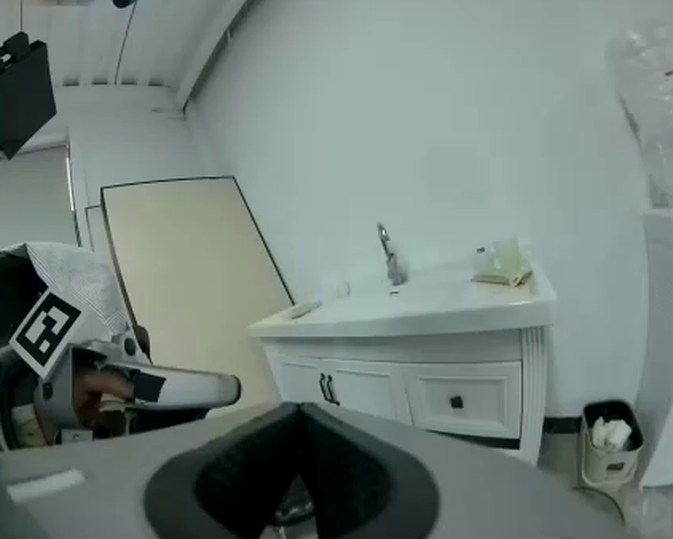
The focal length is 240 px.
(1) If I'm looking through this camera, how far away is the point at (380, 214)?
Solution: It's roughly 107 centimeters from the lens.
(2) Determine the distance from the point at (145, 410) to the point at (157, 195).
Solution: Approximately 154 centimeters.
(3) Give the depth of the point at (145, 410) relative to the camera.
Solution: 13 centimeters.
(4) If you stretched a string from the point at (461, 279) straight to the point at (305, 319), how long would it be?
Solution: Estimated: 56 centimeters.
(5) Depth reading at the point at (157, 195)?
Solution: Maybe 120 centimeters.
(6) How far away from the viewer does the point at (461, 279) sit?
Solution: It's roughly 80 centimeters from the lens.
